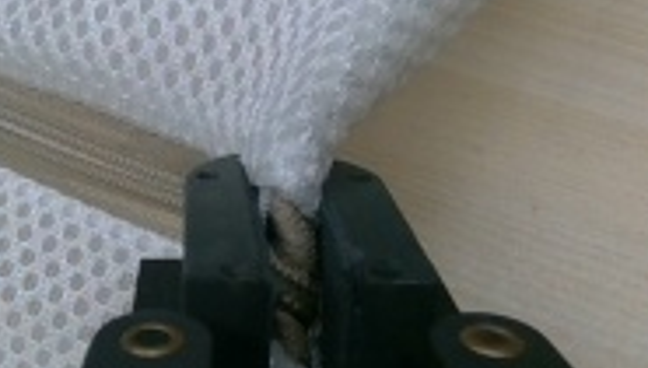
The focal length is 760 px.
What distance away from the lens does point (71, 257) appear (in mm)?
125

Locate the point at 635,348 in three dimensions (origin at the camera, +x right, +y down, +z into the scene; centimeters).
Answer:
(5.8, 3.1, 15.6)

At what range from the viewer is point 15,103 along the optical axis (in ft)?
0.51

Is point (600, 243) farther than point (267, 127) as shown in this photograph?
Yes

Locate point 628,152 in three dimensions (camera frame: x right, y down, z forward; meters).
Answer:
(0.064, -0.007, 0.175)

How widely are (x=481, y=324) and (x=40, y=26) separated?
106mm

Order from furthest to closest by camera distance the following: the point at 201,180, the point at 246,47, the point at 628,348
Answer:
the point at 628,348
the point at 246,47
the point at 201,180

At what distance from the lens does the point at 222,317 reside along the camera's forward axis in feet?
0.25

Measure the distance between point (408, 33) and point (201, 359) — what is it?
0.07m

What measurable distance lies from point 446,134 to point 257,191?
84 mm

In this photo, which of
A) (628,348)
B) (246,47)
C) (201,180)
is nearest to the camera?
(201,180)

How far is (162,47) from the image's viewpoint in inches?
5.09

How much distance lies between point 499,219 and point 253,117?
0.07 metres

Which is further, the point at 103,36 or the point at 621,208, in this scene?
the point at 621,208

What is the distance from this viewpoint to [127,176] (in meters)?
0.15

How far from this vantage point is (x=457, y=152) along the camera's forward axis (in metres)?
0.18

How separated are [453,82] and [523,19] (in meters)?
0.03

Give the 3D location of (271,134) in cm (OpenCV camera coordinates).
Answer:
(-0.8, -0.7, 11.3)

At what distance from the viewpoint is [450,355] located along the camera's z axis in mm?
70

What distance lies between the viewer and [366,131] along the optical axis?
18.0 centimetres

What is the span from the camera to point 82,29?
137 mm

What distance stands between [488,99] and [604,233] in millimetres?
39

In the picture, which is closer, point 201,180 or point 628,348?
point 201,180
